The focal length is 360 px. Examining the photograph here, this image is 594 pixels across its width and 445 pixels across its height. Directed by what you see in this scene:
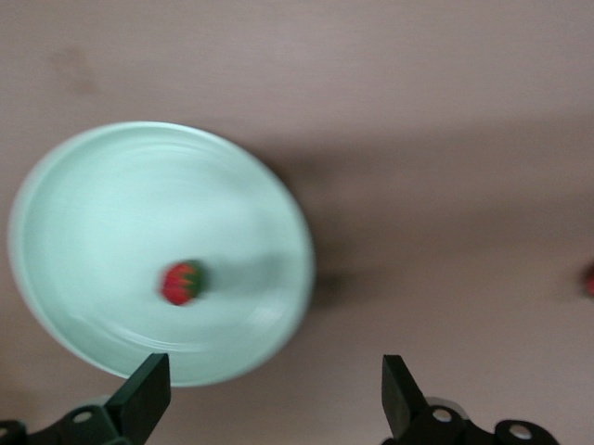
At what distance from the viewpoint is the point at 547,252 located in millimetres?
282

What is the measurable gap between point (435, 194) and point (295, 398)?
21.0 cm

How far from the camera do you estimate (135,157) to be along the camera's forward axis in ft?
0.784

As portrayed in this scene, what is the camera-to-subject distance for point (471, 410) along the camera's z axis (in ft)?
1.079

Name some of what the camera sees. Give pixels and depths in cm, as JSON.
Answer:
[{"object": "plate", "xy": [102, 213], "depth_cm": 25.2}]

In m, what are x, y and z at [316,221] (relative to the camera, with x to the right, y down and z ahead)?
(0.013, -0.004, 0.266)

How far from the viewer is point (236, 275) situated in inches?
10.65

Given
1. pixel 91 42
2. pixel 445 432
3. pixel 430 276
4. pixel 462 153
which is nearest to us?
pixel 445 432

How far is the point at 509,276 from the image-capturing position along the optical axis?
0.943 ft

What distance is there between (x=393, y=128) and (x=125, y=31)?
7.22 inches

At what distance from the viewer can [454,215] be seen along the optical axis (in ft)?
0.884

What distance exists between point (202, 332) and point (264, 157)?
14.5 cm

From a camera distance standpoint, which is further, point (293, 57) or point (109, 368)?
point (109, 368)

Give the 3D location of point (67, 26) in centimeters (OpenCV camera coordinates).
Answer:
(-14.3, -12.3, 22.0)

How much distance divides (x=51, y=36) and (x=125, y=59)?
0.045 m

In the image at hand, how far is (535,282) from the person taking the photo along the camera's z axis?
0.290 metres

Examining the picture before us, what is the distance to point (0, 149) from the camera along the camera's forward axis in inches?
9.48

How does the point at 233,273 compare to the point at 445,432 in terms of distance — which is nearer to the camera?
the point at 445,432
